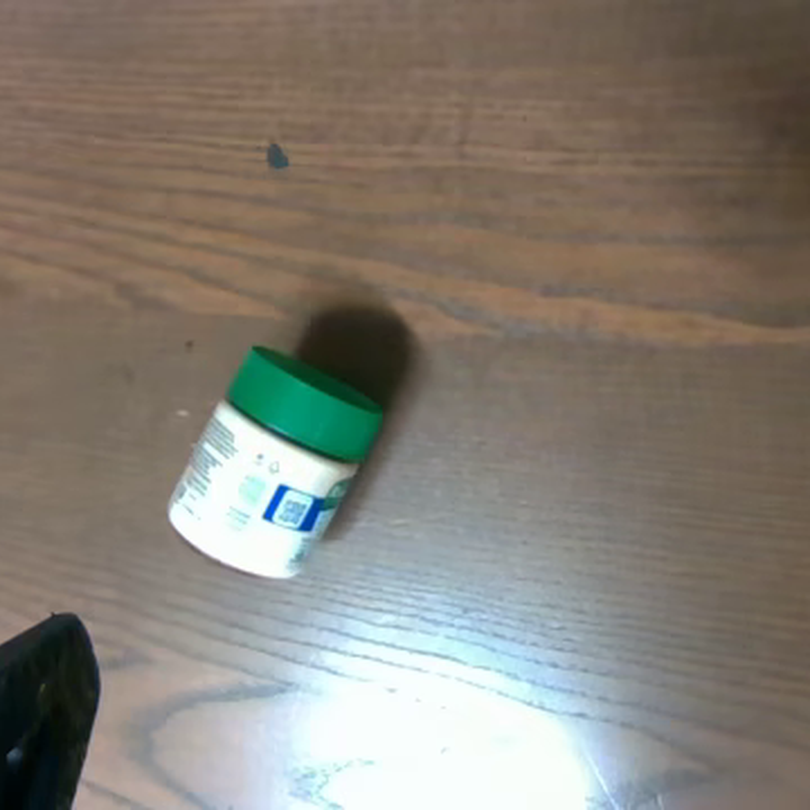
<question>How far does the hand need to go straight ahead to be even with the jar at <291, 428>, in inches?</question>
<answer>7.5 inches</answer>
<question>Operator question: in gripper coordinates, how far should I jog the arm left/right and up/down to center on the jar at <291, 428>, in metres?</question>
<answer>0.064 metres to the left; 0.061 metres down</answer>
